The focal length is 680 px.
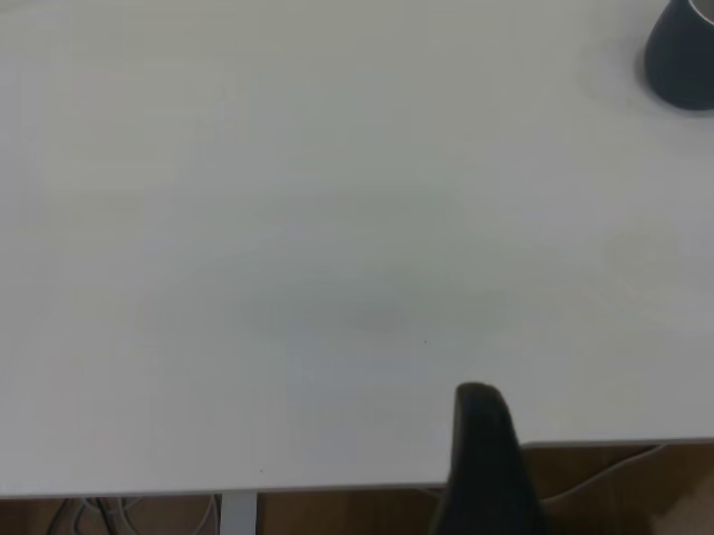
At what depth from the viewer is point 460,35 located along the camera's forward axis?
0.61 m

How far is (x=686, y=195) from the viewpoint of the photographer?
21.22 inches

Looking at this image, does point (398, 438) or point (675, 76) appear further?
point (675, 76)

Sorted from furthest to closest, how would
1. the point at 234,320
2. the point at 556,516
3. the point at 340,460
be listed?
the point at 556,516 → the point at 234,320 → the point at 340,460

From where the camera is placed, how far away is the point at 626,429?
463mm

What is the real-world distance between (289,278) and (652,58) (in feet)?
1.14

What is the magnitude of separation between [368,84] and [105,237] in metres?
0.25

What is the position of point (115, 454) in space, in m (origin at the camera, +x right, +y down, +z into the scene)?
(-0.167, 0.120, 0.461)

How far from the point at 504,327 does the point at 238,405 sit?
19.7 cm

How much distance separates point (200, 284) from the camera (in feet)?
1.68

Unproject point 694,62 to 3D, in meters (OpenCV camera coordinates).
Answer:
(0.250, -0.162, 0.524)

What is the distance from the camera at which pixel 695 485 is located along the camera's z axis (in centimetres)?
124.0

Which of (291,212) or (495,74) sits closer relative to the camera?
(291,212)

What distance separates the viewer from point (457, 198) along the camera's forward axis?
0.54 meters

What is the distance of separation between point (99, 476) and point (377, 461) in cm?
18.4

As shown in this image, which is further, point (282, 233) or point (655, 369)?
point (282, 233)

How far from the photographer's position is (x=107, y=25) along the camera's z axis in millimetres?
626

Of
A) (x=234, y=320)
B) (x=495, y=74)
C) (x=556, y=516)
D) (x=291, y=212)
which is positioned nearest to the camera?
(x=234, y=320)

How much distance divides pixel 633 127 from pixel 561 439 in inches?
10.66

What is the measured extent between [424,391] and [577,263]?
0.505ft

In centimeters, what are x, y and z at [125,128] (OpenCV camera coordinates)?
(-20.0, -12.3, 57.5)

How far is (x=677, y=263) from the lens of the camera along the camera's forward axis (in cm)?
51.4

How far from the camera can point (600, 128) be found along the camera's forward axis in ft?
1.86
